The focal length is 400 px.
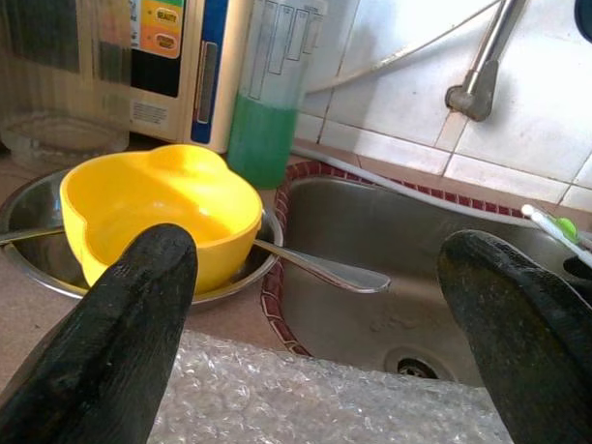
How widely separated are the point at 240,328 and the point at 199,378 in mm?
56

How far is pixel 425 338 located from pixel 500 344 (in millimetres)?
458

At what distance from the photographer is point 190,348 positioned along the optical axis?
0.176m

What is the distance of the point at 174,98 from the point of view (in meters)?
0.346

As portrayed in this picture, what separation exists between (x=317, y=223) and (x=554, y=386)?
0.430 metres

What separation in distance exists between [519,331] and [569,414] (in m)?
0.015

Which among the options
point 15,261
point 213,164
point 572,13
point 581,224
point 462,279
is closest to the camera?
point 462,279

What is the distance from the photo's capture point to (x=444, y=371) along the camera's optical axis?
0.459m

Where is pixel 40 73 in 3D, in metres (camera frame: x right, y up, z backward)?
(-0.198, 0.115, -0.297)

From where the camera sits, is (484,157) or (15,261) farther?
(484,157)

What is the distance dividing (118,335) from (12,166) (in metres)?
0.311

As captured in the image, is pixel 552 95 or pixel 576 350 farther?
pixel 552 95

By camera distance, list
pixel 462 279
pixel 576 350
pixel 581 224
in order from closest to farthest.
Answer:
pixel 576 350, pixel 462 279, pixel 581 224

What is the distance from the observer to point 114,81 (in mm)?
330

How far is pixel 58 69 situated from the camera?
0.988 ft

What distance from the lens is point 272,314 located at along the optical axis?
24.1 cm

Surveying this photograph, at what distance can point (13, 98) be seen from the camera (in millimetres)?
291

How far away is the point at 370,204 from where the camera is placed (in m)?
0.495

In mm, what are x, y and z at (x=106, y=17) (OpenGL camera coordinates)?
(-149, 161, -304)

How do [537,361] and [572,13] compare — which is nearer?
[537,361]

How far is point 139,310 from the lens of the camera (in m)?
0.068

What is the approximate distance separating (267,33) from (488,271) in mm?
293

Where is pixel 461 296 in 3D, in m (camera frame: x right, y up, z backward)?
(0.039, -0.018, -0.091)
